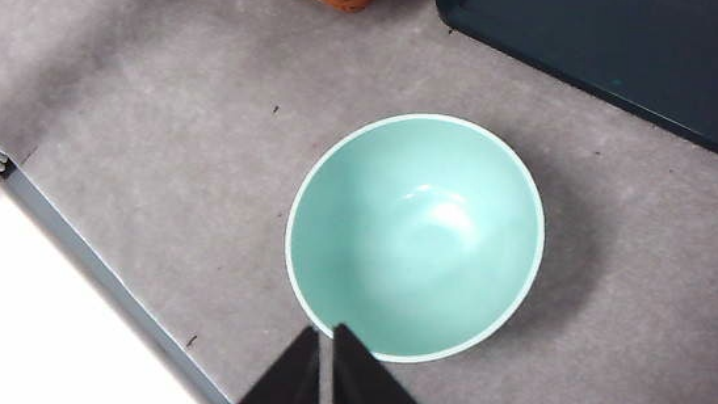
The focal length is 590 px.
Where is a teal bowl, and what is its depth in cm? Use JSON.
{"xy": [415, 231], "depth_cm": 31.6}
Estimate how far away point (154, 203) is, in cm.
39.9
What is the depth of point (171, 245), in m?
0.380
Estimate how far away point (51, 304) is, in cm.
39.7
